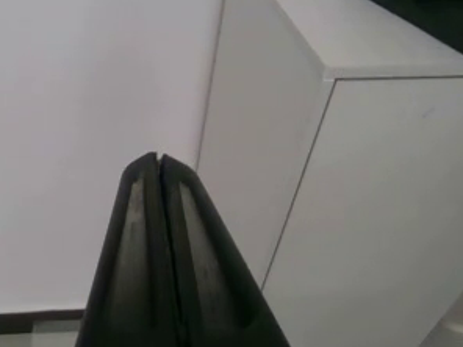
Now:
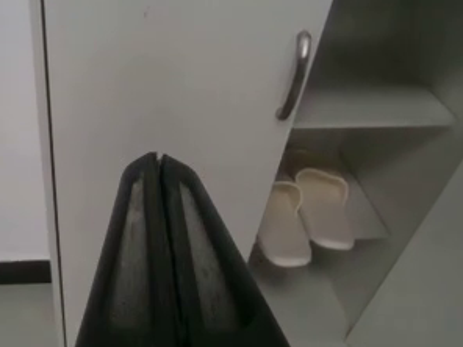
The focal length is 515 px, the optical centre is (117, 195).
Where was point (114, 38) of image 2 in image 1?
[389, 141]
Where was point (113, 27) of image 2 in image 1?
[391, 131]
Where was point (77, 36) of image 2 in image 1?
[353, 141]
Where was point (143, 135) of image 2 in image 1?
[378, 225]
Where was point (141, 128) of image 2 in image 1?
[379, 220]
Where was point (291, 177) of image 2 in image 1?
hidden
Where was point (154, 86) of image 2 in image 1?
[407, 182]
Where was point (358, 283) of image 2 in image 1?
out of view
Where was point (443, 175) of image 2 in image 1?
out of view
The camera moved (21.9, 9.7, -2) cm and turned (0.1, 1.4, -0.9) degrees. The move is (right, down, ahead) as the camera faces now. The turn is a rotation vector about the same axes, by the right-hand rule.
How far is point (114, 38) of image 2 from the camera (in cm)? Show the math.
In image 1: (389, 141)
Lens distortion: small
Corrected for the turn = (389, 141) rotated by (-0.1, -1.4, 0.9) degrees = (374, 147)
Shift in x = 374 - 114 = 260 px
Pixels from centre = 374 - 117 = 257 px
Depth = (focal length * move right - pixels from centre * move ahead) / shift = (515 * 21.9 - 257 * (-2)) / 260 = (11278.5 - (-514)) / 260 = 11792.5 / 260 = 45.4 cm
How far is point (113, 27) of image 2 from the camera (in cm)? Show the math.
In image 1: (391, 131)
Lens distortion: small
Corrected for the turn = (391, 131) rotated by (-0.1, -1.4, 0.9) degrees = (376, 137)
Shift in x = 376 - 113 = 263 px
Pixels from centre = 376 - 117 = 259 px
Depth = (focal length * move right - pixels from centre * move ahead) / shift = (515 * 21.9 - 259 * (-2)) / 263 = (11278.5 - (-518)) / 263 = 11796.5 / 263 = 44.9 cm
